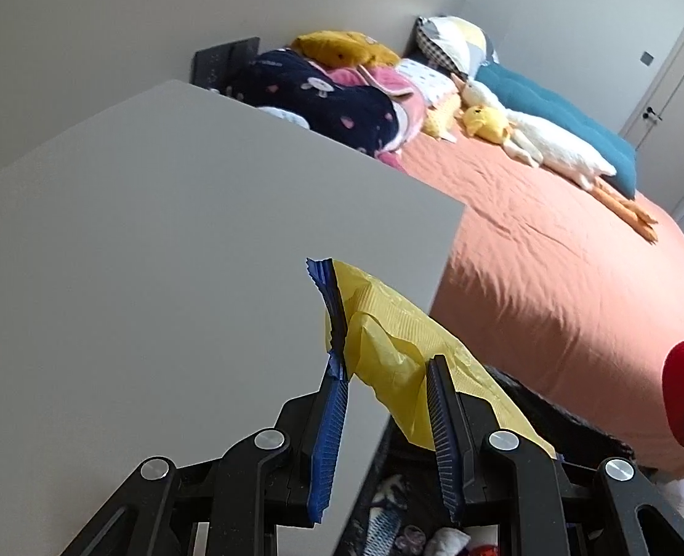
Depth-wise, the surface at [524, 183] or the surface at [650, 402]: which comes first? The surface at [650, 402], I think.
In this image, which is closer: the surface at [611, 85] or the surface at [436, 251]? The surface at [436, 251] sits closer.
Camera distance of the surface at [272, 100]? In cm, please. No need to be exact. 58 cm or so.
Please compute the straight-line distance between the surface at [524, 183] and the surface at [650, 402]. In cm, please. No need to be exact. Close to 88 cm.
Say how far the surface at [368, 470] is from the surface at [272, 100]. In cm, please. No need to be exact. It comes to 56 cm.
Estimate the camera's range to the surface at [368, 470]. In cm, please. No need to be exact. It's about 22 cm away.
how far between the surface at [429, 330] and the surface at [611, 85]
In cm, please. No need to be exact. Straight line: 310 cm.
